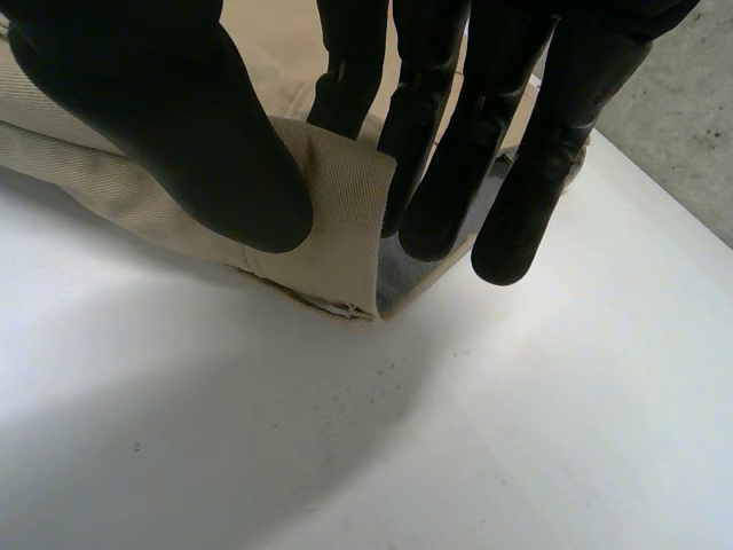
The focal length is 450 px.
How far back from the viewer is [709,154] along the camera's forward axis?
0.525m

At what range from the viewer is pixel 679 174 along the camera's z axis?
0.549 metres

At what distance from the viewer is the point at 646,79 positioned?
55.3 centimetres

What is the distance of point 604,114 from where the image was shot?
0.592 metres

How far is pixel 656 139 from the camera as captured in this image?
558 mm

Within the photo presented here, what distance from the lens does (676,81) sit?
1.747 ft

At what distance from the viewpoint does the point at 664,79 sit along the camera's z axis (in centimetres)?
54.0

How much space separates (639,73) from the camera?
55.7 cm
